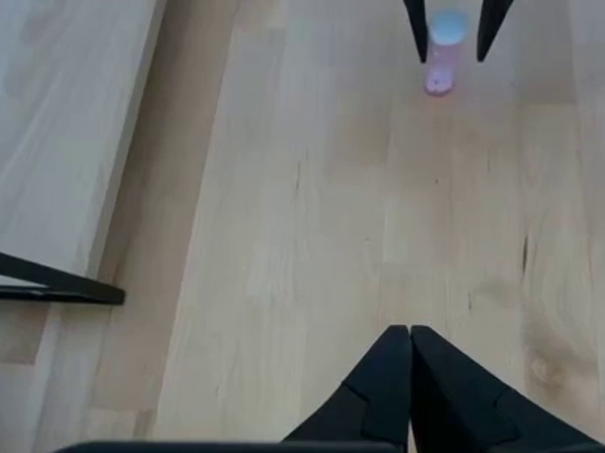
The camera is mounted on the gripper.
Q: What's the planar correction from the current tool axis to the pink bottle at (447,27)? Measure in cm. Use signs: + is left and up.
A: -4.4, +9.7
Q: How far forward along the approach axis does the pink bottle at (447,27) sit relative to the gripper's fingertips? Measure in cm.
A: 26.2
